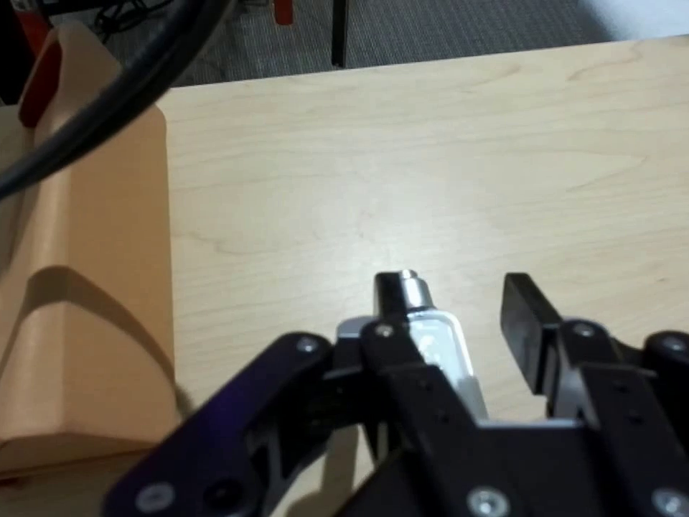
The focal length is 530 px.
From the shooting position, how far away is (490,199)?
0.262m

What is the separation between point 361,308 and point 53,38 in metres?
0.166

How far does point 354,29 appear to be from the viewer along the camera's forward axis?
1.360 meters

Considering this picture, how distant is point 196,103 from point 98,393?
172mm

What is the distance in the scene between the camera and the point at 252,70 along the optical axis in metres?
1.297

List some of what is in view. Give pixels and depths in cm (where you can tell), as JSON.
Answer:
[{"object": "black cable", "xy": [78, 128]}, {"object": "long boxy case", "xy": [108, 287], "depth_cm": 18.4}]

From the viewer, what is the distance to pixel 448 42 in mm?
1367

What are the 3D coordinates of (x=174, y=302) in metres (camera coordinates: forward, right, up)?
(0.229, -0.073, -0.019)

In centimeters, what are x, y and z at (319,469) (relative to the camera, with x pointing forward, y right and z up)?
(20.1, -1.0, -8.1)

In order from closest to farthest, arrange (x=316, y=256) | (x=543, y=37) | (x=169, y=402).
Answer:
(x=169, y=402)
(x=316, y=256)
(x=543, y=37)

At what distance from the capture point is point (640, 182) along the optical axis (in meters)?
0.272

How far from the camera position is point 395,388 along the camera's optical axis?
97 millimetres

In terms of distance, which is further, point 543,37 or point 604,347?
point 543,37

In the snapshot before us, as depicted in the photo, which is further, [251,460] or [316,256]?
[316,256]

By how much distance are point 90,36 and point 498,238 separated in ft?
0.652

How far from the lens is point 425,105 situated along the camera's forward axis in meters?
0.290

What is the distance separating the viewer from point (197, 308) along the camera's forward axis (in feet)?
0.751

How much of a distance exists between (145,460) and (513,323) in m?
0.114
